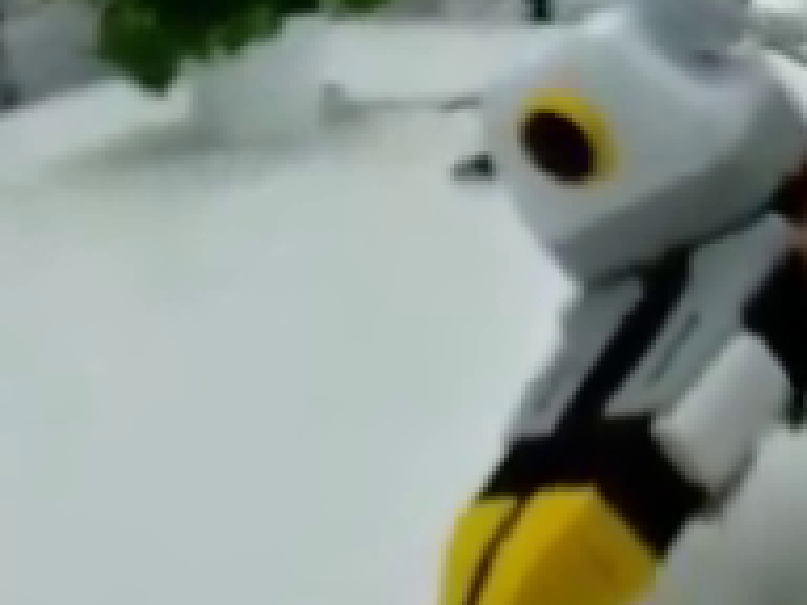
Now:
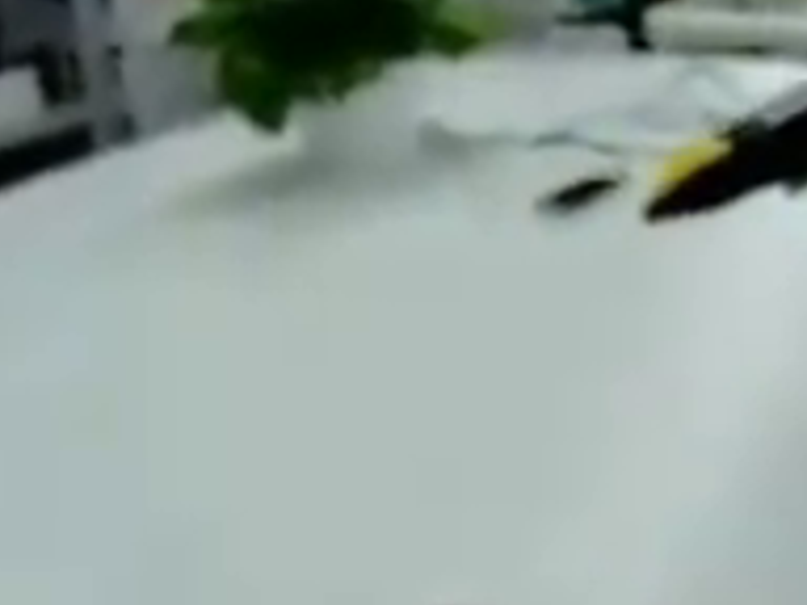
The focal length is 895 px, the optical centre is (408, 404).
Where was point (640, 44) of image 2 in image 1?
[543, 15]
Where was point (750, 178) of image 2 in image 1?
moved
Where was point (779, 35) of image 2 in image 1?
hidden
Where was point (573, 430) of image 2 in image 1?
hidden
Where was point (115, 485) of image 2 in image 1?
out of view
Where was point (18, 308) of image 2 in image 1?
out of view
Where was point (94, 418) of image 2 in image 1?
out of view
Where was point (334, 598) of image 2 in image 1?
out of view
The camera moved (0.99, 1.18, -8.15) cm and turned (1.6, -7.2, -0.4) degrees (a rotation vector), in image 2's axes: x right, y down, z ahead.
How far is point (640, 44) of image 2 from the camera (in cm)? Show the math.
Match in image 1: (543, 15)
Lens distortion: too large to triangulate
Estimated depth ≈ 213.9 cm
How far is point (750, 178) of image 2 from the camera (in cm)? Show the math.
Match in image 1: it moved, so can't triangulate
Estimated depth ≈ 36.2 cm
